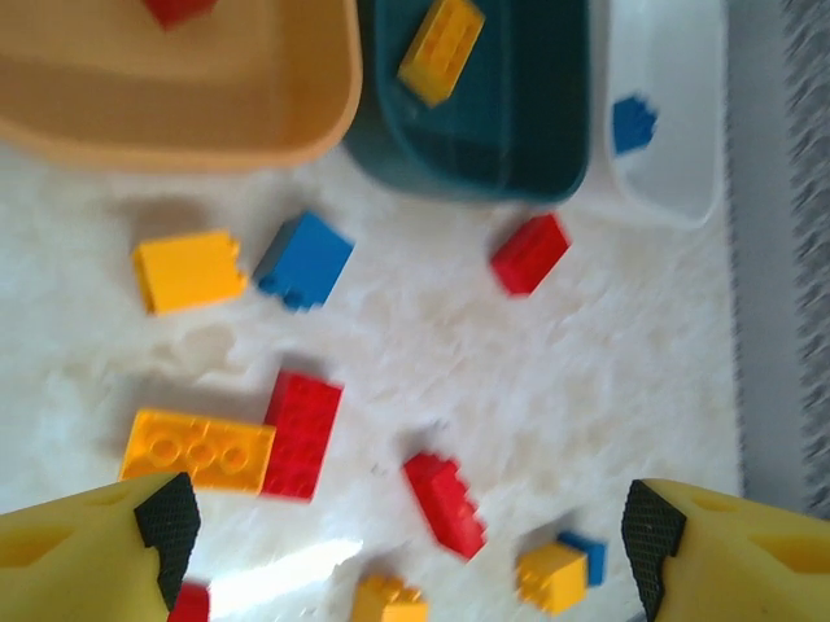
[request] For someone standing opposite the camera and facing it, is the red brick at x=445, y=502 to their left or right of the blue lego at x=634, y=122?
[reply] right
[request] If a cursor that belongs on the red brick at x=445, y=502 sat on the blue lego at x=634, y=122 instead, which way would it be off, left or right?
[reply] right
